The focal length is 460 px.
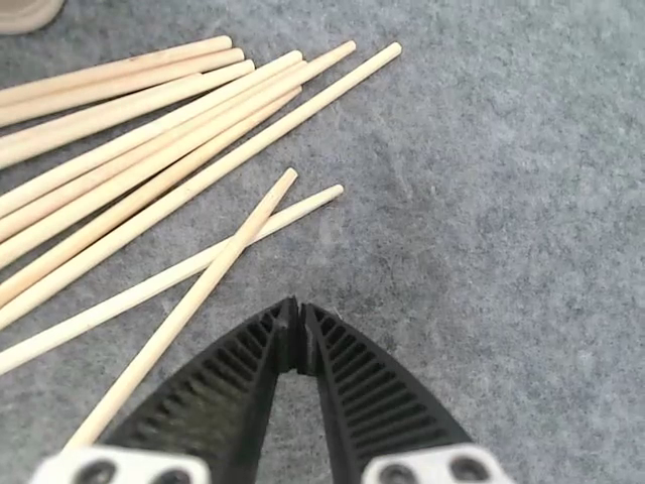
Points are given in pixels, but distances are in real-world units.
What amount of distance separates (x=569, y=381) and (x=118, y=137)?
196 mm

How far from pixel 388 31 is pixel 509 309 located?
0.13 m

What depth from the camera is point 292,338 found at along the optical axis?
0.413 feet

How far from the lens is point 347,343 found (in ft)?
0.38

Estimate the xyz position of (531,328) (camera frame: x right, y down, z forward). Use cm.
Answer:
(8.6, 3.6, 18.7)

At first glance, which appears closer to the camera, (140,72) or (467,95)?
(140,72)

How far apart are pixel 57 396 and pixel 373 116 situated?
0.491 ft

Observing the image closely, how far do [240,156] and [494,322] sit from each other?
11.8 cm

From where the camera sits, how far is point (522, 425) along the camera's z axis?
17.4 cm

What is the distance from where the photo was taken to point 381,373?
0.332ft

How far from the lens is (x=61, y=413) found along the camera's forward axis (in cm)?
13.4

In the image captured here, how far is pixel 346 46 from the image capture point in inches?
7.55

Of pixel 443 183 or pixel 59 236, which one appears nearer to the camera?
pixel 59 236

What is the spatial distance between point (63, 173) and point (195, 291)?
0.182 feet

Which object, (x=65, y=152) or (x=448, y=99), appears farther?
(x=448, y=99)

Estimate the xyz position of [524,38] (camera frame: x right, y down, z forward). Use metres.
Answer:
(0.102, -0.099, 0.227)

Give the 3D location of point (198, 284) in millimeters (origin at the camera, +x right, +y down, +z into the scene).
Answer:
(-40, 15, 151)

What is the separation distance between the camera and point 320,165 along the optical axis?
0.18 metres

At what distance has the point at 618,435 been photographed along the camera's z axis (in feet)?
0.61

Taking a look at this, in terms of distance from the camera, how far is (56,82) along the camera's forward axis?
0.15 metres
